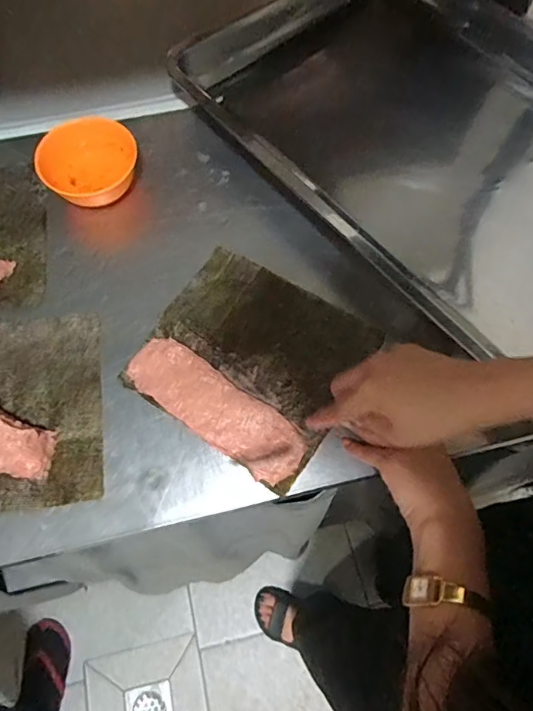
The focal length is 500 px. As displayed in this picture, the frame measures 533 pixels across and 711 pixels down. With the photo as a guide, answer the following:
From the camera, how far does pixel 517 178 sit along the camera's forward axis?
0.587 meters

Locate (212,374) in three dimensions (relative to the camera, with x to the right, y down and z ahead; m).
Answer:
(-0.052, 0.018, 0.484)

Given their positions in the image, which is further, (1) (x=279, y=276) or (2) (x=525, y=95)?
(2) (x=525, y=95)

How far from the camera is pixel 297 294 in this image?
20.37 inches

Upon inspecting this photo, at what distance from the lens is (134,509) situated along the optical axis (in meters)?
0.445

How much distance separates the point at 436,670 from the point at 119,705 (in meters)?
1.070

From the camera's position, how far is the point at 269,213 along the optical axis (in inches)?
22.33

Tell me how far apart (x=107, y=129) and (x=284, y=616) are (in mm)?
1027

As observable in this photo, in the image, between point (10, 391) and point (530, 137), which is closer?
point (10, 391)

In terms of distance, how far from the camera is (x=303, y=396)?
48.3 cm

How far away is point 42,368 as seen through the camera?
495mm

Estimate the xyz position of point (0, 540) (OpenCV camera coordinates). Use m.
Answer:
(-0.231, 0.160, 0.434)

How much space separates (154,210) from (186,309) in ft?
0.463

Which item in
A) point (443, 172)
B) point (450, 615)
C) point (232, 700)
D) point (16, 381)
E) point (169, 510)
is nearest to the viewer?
point (450, 615)

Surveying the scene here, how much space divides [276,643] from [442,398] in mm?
990

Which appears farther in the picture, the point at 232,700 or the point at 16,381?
the point at 232,700

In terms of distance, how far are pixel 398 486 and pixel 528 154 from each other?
0.451 meters

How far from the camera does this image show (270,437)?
0.458 meters

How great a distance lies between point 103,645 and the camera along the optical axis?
1122 millimetres

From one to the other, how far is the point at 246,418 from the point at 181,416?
6.1 centimetres

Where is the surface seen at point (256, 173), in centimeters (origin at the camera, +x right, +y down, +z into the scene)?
(-1.1, -21.3, 59.5)

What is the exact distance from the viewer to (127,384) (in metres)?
0.488

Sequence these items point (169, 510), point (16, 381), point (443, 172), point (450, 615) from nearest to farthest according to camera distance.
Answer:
point (450, 615), point (169, 510), point (16, 381), point (443, 172)
